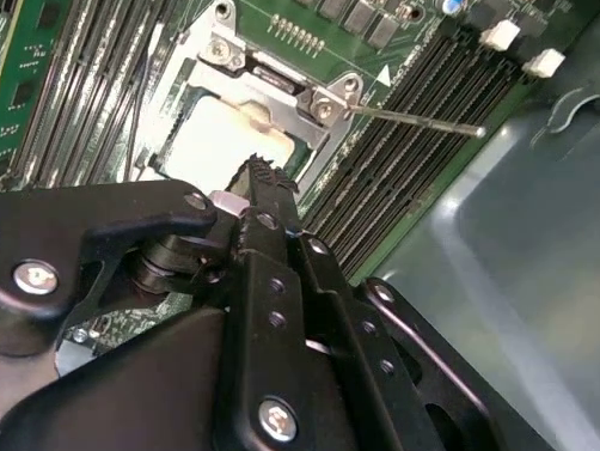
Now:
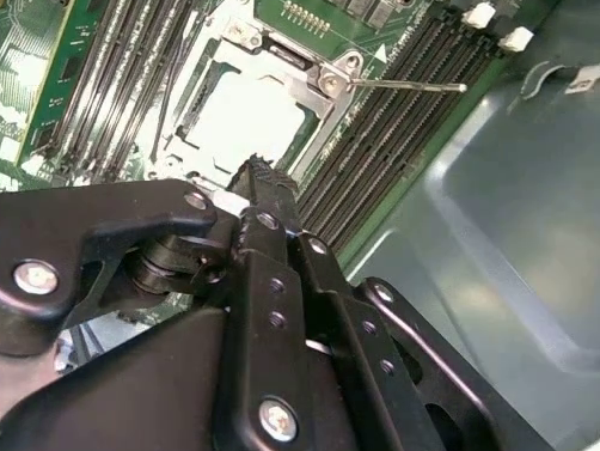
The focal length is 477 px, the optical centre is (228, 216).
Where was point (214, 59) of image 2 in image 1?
[189, 82]
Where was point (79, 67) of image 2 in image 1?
[35, 90]
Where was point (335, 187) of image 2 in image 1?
[331, 222]
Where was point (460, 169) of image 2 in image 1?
[474, 205]
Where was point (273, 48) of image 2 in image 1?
[257, 70]
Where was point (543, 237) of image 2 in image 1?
[572, 309]
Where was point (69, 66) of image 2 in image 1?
[21, 91]
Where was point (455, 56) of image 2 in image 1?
[470, 82]
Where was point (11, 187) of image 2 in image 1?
out of view
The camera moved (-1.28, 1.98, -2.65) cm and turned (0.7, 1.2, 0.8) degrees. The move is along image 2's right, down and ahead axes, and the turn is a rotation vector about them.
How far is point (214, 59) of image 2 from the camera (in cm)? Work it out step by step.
Match in image 1: (189, 82)
Lens distortion: small
With the camera's turn undone = (189, 82) rotated by (-0.7, -1.2, -0.8) degrees = (177, 89)
Parallax in x = 177 - 214 = -37 px
Pixels from centre = 177 - 228 = -51 px
Depth = (focal length × move right - pixels from centre × move ahead) / parallax = (477 × (-1.28) - (-51) × (-2.65)) / (-37) = (-610.56 - 135.15) / (-37) = -745.71 / (-37) = 20.2 cm
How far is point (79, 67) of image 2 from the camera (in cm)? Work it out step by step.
Match in image 1: (35, 90)
Lens distortion: small
With the camera's turn undone = (35, 90) rotated by (-0.7, -1.2, -0.8) degrees = (22, 98)
Parallax in x = 22 - 79 = -57 px
Pixels from centre = 22 - 228 = -206 px
Depth = (focal length × move right - pixels from centre × move ahead) / parallax = (477 × (-1.28) - (-206) × (-2.65)) / (-57) = (-610.56 - 545.9) / (-57) = -1156.46 / (-57) = 20.3 cm
